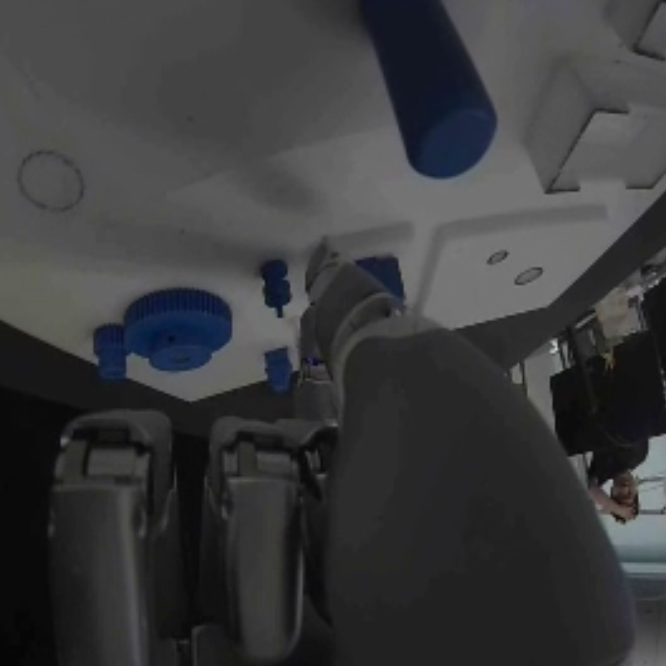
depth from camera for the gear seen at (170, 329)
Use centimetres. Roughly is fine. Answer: It's about 17cm away.
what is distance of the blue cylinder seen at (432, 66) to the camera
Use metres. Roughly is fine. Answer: It's about 0.05m away.
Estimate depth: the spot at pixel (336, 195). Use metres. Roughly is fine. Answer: Close to 0.14m.
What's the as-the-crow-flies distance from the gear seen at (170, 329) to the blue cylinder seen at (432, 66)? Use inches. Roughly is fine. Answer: Straight line: 6in.
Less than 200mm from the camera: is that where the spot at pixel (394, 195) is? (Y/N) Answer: Y
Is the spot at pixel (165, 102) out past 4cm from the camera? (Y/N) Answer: Y
